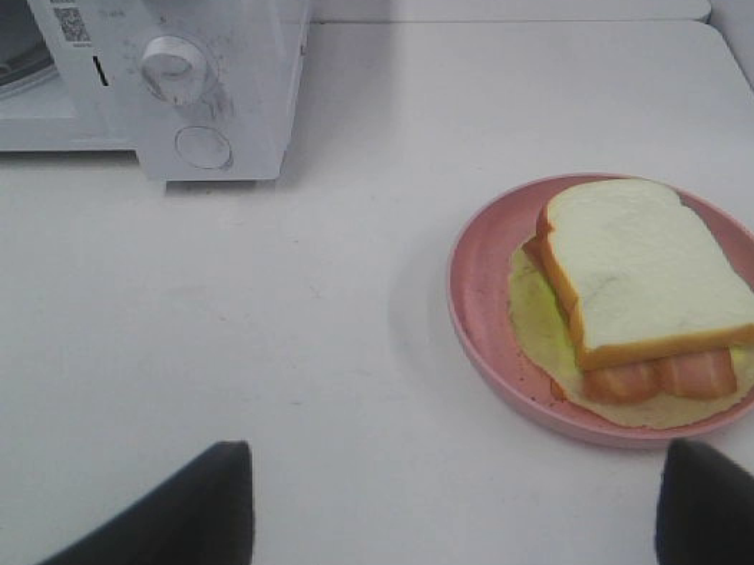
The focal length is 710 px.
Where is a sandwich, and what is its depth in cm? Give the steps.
Pixel: (632, 309)
Edges: (551, 198), (705, 416)
Size in the image = sqrt((705 - 551)**2 + (416 - 198)**2) = 267 px
Physical size ~ 16.0 cm
Distance = focal length * physical size / size in the image = 710 * 16.0 / 267 = 42.5 cm
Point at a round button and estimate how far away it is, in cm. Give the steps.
Pixel: (202, 146)
Edges: (175, 147), (230, 147)
Size in the image = 230 - 175 = 55 px
Physical size ~ 3.6 cm
Distance = focal length * physical size / size in the image = 710 * 3.6 / 55 = 46.5 cm
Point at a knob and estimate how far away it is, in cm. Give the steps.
Pixel: (177, 72)
Edges: (161, 97), (189, 42)
Size in the image = sqrt((189 - 161)**2 + (97 - 42)**2) = 62 px
Physical size ~ 3.7 cm
Distance = focal length * physical size / size in the image = 710 * 3.7 / 62 = 42.4 cm
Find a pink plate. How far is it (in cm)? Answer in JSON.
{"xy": [479, 263], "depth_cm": 47.1}
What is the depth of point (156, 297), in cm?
46.1
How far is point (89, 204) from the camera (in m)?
0.513
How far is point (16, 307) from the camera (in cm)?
45.3
